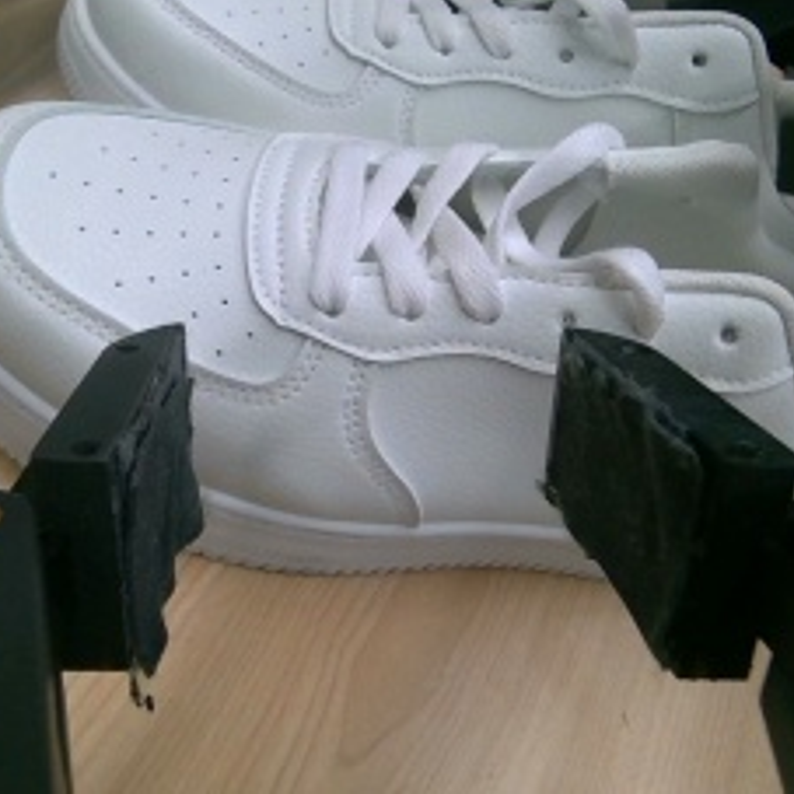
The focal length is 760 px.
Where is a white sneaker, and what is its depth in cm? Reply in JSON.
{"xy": [120, 222], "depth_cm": 16.4}
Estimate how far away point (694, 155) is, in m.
0.178
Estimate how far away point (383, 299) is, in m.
0.160
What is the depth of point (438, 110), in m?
0.211
